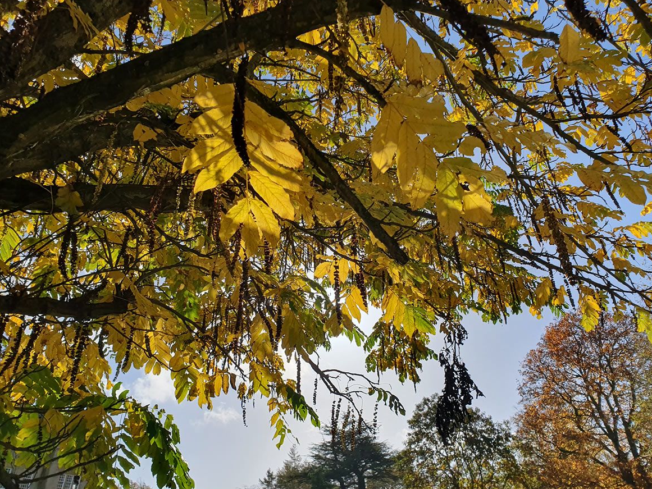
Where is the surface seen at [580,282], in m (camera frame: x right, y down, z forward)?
(1.49, 0.22, 2.36)

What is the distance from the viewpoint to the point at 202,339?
266 centimetres

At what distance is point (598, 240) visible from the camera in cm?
265

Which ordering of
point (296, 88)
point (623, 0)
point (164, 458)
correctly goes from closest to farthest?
1. point (623, 0)
2. point (164, 458)
3. point (296, 88)

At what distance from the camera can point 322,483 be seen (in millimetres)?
29916

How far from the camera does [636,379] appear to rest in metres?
15.5

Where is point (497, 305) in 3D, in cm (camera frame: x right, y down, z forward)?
(190, 68, 448)

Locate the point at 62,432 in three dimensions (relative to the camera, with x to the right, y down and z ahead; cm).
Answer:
(-148, 105, 226)

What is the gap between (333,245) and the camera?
235 centimetres

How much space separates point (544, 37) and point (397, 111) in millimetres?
760

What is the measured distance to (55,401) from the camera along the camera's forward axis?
229 cm

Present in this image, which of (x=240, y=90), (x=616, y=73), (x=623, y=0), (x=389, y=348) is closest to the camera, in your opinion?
(x=240, y=90)

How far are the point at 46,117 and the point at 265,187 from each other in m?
0.98

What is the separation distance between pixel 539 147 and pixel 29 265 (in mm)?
3748

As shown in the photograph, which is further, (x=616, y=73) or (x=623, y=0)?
(x=616, y=73)

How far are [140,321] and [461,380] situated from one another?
2769 mm

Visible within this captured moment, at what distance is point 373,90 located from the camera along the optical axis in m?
1.18

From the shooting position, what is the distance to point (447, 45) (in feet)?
4.58

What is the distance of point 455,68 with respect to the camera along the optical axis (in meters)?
1.63

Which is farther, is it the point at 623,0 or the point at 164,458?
the point at 164,458

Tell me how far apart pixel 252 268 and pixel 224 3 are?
7.12 ft

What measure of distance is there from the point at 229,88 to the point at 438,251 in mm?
1666

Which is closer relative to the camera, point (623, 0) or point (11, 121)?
point (623, 0)
